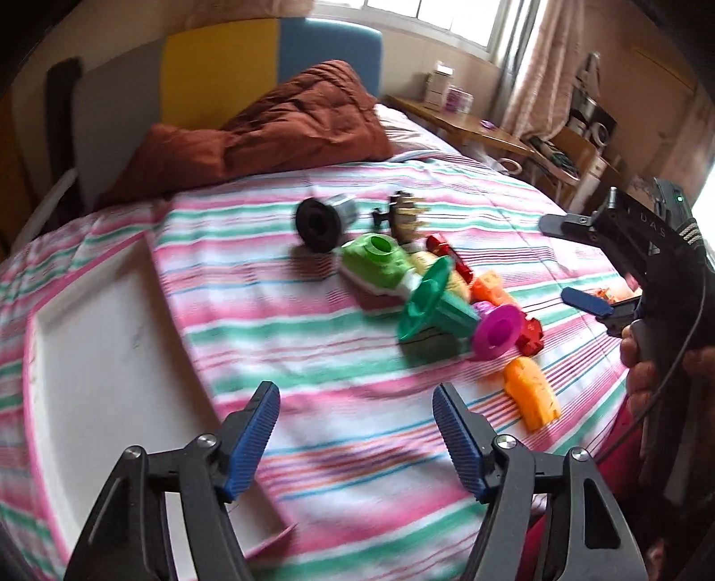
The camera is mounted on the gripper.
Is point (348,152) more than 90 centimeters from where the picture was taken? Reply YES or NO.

NO

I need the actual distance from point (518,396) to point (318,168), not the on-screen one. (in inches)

16.5 inches

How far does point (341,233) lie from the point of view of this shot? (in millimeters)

Close to 262 millimeters.

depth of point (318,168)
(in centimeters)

Close to 40.1 centimeters.

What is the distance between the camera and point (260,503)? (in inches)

5.2 inches from the camera.

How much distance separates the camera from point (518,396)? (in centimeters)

Estimated at 19.9 centimeters.

